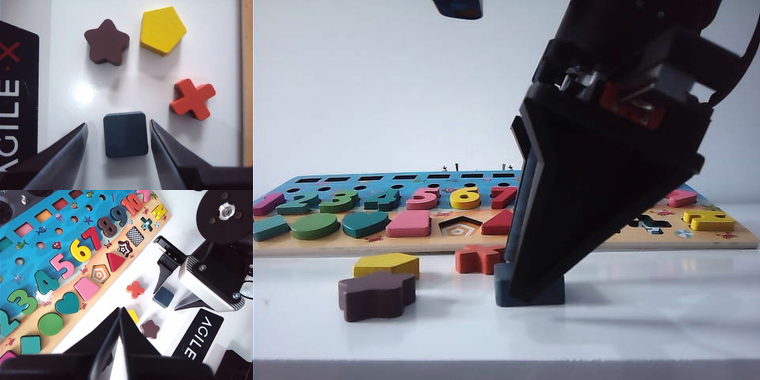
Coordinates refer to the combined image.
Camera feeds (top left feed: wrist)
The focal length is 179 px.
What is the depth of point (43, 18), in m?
0.15
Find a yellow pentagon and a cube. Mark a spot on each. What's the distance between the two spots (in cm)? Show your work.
Yellow pentagon: at (162, 29), depth ≈ 14.1 cm
Cube: at (126, 134), depth ≈ 13.4 cm
Offset in the image plane ≈ 8.5 cm
Depth offset = 14.1 − 13.4 = 0.7 cm
Total distance = √(offset in the image plane² + depth offset²) = √(8.5² + 0.7²) = 8.5 cm
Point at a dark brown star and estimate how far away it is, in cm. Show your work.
Position in the image: (107, 41)
Edge pixels: (89, 29), (122, 58)
Size in pixels = √((122 − 89)² + (58 − 29)²) = 44 px
True size ≈ 3.4 cm
Depth = focal length × true size / size in pixels = 179 × 3.4 / 44 = 13.8 cm
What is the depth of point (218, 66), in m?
0.15
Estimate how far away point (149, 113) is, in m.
0.15
